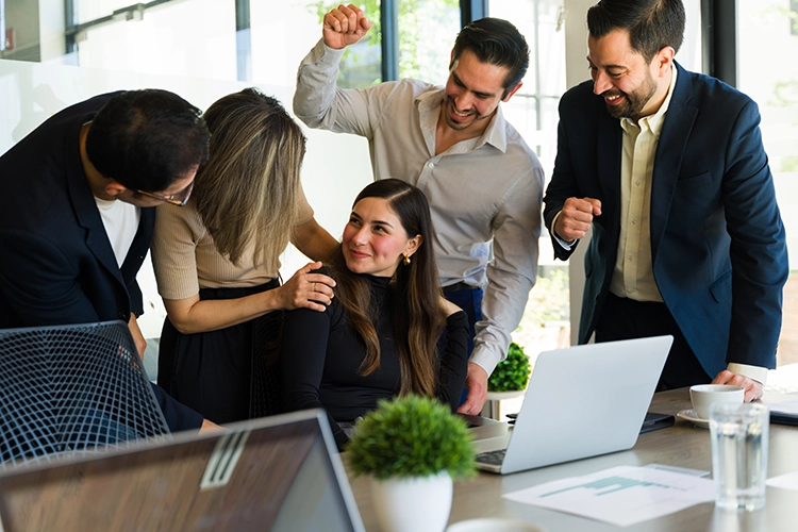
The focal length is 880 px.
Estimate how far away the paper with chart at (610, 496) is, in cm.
127.0
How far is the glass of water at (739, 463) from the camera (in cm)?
118.8
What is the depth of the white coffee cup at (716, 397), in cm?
169.3
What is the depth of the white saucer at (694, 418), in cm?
172.8
